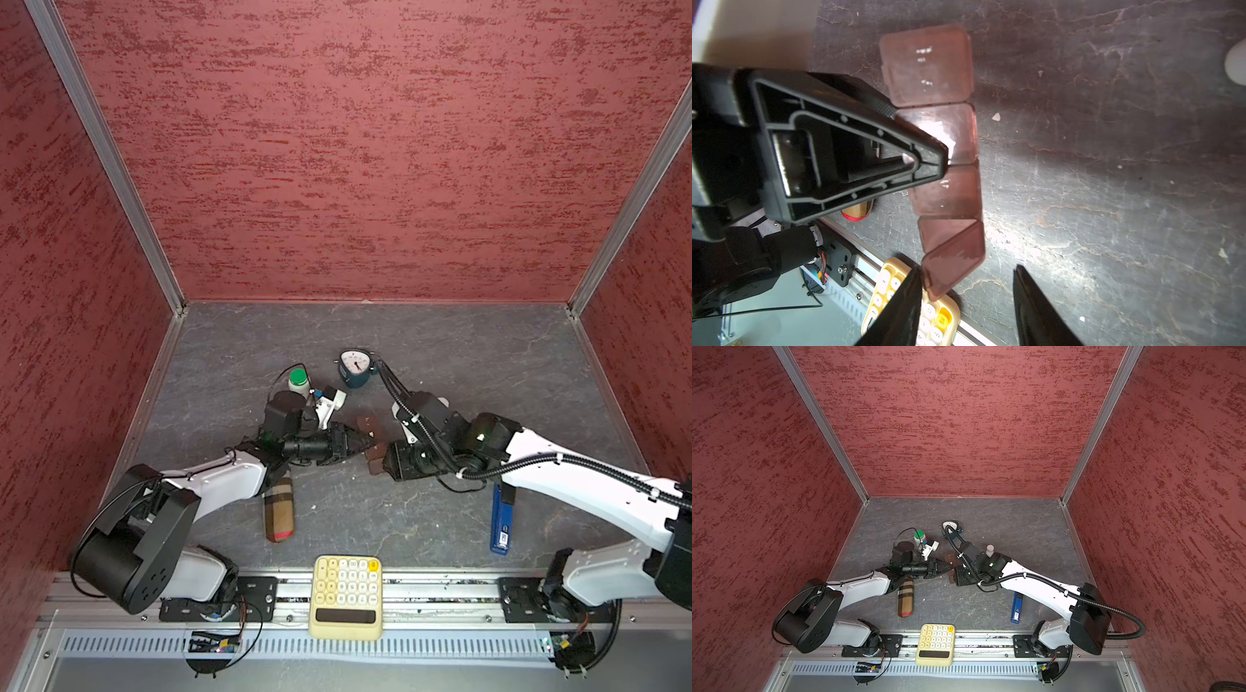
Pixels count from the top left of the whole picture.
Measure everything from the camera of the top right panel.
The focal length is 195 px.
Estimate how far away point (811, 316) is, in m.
0.380
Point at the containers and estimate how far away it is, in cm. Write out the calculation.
Location: (928, 65)
Endpoints: (882, 70), (972, 61)
Size in pixels = sqrt((972 - 882)^2 + (70 - 61)^2) = 90 px
Real size ≈ 4.1 cm
Distance from the camera = focal length * real size / size in pixels = 195 * 4.1 / 90 = 8.9 cm
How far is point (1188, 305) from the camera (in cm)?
16.6
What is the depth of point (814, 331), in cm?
37.9
